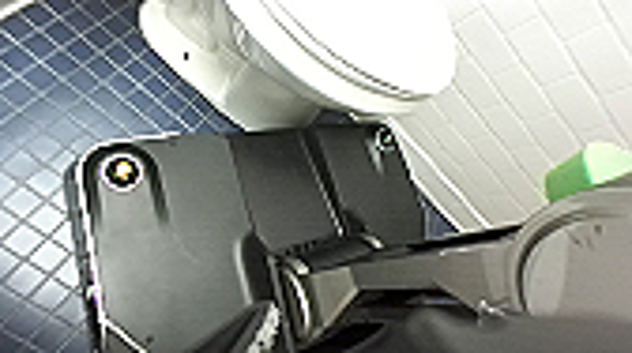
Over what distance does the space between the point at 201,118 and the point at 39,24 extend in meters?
0.38

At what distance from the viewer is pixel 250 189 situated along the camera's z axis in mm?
614

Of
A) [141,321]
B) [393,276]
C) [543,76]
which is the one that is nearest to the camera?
[393,276]

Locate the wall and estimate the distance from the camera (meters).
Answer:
(528, 76), 0.769 meters

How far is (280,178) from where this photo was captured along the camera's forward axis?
0.65 m

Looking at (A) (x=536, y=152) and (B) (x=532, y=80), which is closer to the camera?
(B) (x=532, y=80)

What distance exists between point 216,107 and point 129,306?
1.891 ft

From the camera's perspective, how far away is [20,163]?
0.65 meters

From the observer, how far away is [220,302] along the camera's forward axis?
1.596 ft

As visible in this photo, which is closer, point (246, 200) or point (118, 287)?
point (118, 287)

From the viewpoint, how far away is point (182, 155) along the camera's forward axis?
1.762ft

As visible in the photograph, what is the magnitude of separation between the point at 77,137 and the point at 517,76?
3.242ft

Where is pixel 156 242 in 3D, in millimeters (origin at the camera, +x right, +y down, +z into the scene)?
(-219, 80, 475)

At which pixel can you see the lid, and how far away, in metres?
(347, 39), 0.513 metres

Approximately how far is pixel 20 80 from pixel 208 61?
0.39m

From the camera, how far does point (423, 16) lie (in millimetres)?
624

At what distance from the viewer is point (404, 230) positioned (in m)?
0.71

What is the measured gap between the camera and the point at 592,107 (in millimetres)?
748

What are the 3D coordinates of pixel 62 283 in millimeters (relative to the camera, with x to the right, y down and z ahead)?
(-477, 188, 641)
